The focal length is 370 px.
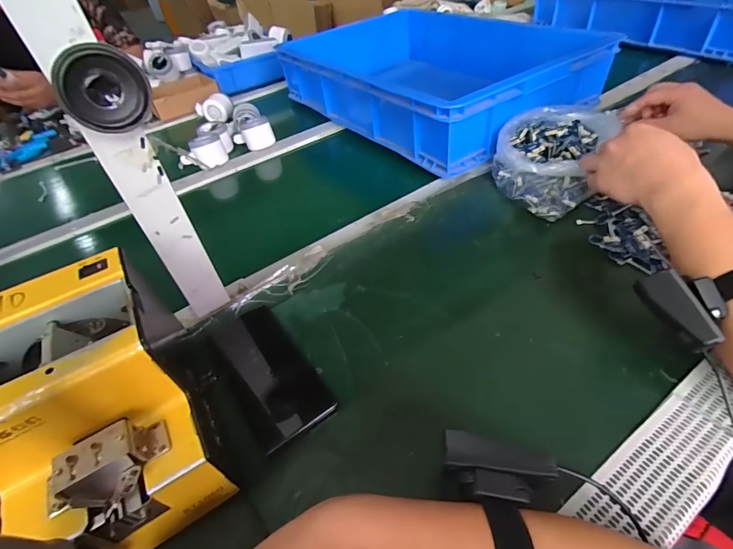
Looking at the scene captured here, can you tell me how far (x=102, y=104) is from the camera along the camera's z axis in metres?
0.259

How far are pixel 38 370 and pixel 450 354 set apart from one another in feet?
1.078

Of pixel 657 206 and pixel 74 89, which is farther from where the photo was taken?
pixel 657 206

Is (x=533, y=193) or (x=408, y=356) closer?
(x=408, y=356)

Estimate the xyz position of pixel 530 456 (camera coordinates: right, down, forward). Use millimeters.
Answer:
(108, 120, 245)

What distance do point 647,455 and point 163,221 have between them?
45.9 centimetres

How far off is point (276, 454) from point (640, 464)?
11.57 inches

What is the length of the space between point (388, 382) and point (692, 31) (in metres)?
1.049

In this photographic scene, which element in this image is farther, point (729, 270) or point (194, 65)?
point (194, 65)

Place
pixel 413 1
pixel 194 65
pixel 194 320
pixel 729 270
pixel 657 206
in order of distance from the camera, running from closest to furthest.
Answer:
1. pixel 729 270
2. pixel 657 206
3. pixel 194 320
4. pixel 194 65
5. pixel 413 1

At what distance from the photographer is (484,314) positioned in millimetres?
416

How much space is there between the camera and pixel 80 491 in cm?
23.5

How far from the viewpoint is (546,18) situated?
1.098 meters

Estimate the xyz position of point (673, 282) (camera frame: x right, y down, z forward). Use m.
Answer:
(0.266, 0.007, 0.324)

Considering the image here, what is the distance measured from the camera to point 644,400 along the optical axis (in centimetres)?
32.8

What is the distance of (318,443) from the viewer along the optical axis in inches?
12.88

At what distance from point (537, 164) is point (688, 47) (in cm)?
68.5

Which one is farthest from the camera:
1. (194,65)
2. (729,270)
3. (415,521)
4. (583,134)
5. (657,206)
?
(194,65)

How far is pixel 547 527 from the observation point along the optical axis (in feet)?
0.706

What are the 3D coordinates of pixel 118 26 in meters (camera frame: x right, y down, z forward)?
(-0.766, -0.764, 1.149)

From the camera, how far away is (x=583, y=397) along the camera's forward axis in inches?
13.18

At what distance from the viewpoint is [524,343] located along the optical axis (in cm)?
38.2

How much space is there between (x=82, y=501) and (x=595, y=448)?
0.372 meters
